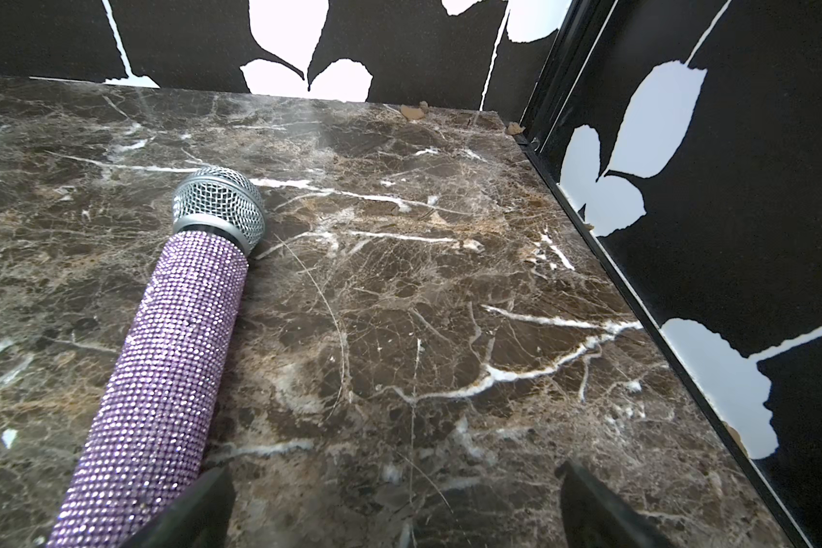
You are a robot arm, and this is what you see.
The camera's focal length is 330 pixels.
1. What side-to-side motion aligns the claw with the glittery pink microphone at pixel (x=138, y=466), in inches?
3.4in left
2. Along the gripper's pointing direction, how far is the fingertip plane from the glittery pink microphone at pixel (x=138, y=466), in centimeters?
1.2cm
